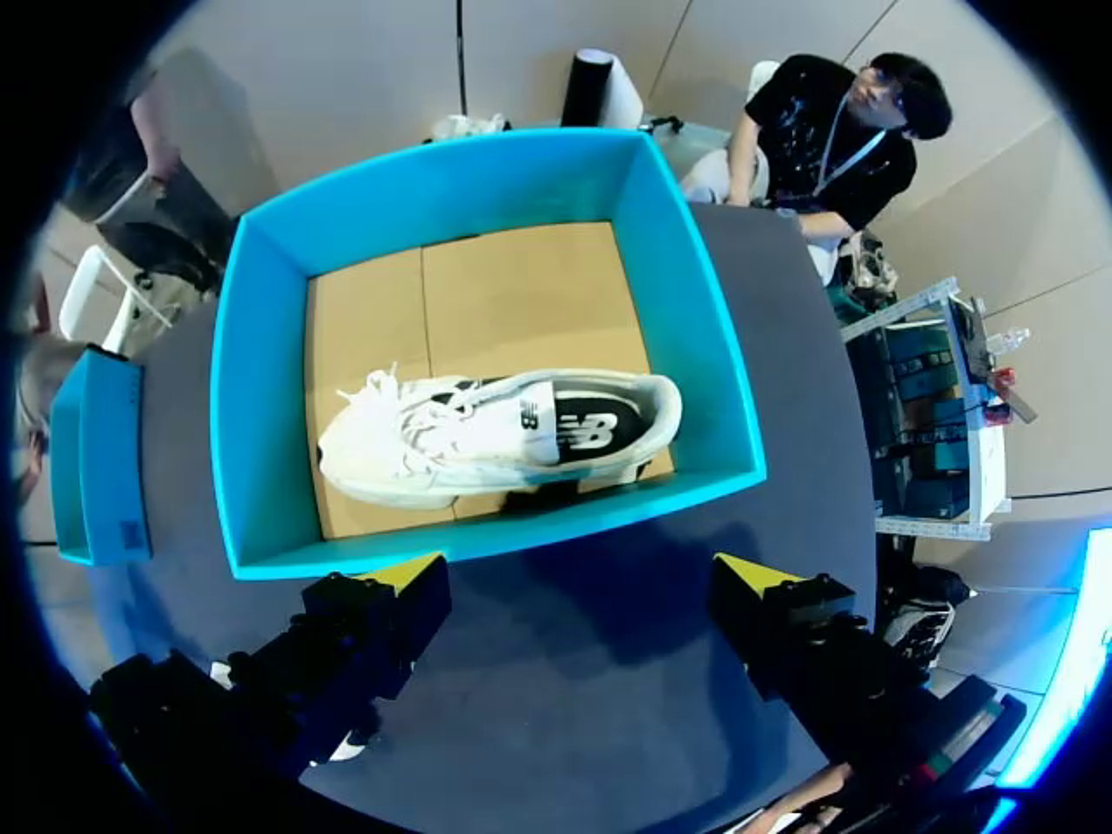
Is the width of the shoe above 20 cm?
No.
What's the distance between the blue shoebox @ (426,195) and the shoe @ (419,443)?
22.3 cm.
